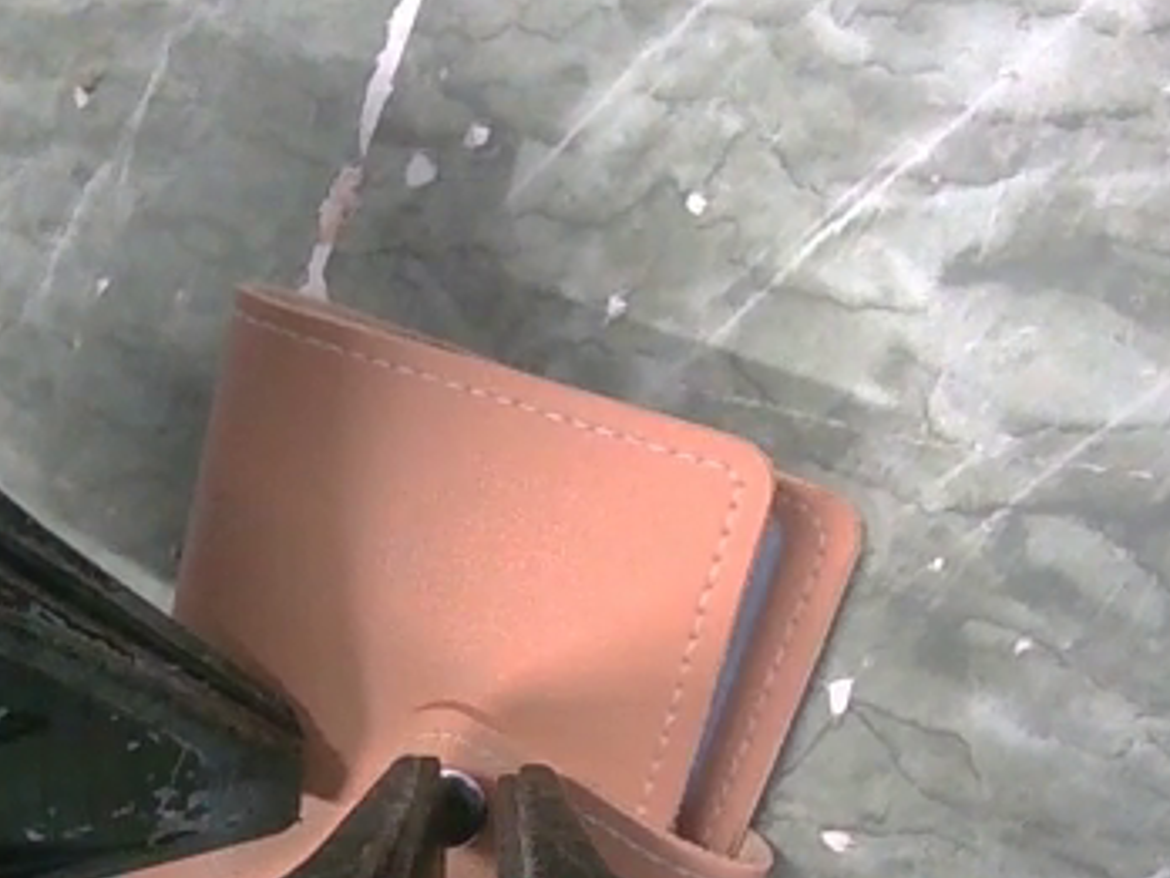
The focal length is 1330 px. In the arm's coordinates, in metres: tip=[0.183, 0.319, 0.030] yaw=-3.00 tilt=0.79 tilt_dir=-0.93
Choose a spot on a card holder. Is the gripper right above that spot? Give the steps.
Card holder: at (485, 563)
Spot straight below the gripper: (572, 730)
Gap right in the picture ≈ -0.003 m
Gap up in the picture ≈ 0.025 m
Picture right, in the arm's axes = (cos(yaw), sin(yaw)) = (cos(-3.00), sin(-3.00)) = (-0.990, -0.141)
Picture up, in the arm's axes = (-sin(yaw), cos(yaw)) = (0.141, -0.990)
Move = gap right × picture right + gap up × picture up = -0.003 × (-0.990, -0.141) + 0.025 × (0.141, -0.990) = (0.006, -0.024) m
Target = tip + move = (0.183, 0.319) + (0.006, -0.024) = (0.189, 0.295) m
Length of the move = √(0.006² + (-0.024)²) = 0.025 m
Lined up (within 0.02 m)? 0.025 ≥ 0.02, so no
